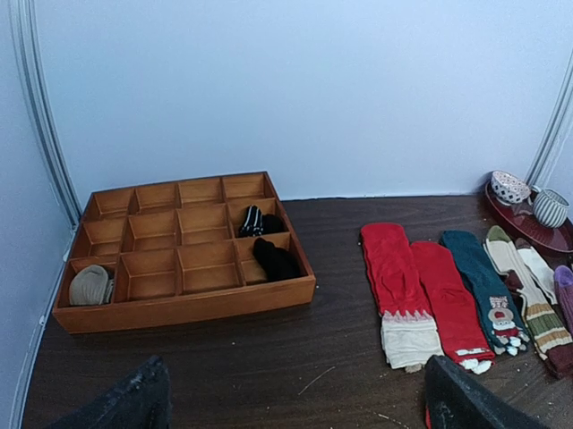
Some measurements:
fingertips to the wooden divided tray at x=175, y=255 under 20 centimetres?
No.
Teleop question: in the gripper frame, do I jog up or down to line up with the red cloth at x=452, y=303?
down
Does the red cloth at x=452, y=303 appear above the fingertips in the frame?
Yes.
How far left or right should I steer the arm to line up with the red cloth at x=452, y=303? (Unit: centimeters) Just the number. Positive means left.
-22.9
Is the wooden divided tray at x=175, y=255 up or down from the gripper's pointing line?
down
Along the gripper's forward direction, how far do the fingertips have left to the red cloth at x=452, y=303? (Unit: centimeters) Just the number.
24.8
